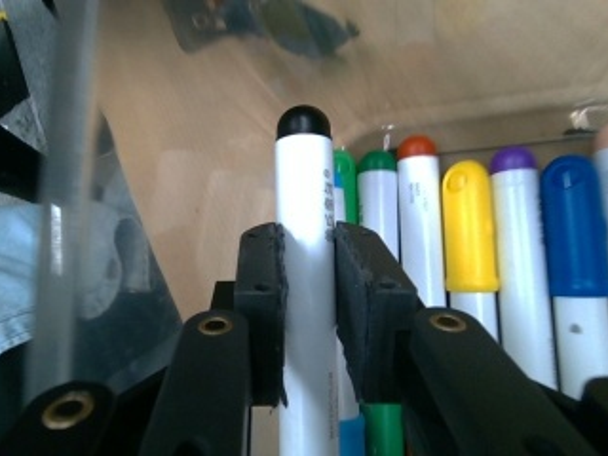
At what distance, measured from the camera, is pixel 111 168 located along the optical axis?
0.221m

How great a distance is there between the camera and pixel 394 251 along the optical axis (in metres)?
0.154

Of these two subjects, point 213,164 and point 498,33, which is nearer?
point 498,33

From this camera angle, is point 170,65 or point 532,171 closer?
point 532,171

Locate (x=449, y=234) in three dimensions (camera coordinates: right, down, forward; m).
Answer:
(0.051, 0.002, 0.150)

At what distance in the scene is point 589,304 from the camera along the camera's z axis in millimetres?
135

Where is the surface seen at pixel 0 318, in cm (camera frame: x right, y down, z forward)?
(-17.7, 5.3, 22.7)

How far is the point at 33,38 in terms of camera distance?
1081 mm

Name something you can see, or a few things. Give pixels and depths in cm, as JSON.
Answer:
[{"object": "black cap", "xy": [304, 122], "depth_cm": 9.6}]

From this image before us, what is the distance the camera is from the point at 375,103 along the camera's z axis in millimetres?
186

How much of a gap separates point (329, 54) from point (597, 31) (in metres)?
0.103

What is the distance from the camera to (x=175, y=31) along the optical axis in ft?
0.717

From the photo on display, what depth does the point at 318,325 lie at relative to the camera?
8.7 cm

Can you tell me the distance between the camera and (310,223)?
0.094 m

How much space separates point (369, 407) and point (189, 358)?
3.77 inches

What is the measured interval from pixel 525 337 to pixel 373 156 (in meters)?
0.081

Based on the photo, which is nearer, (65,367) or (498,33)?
(498,33)
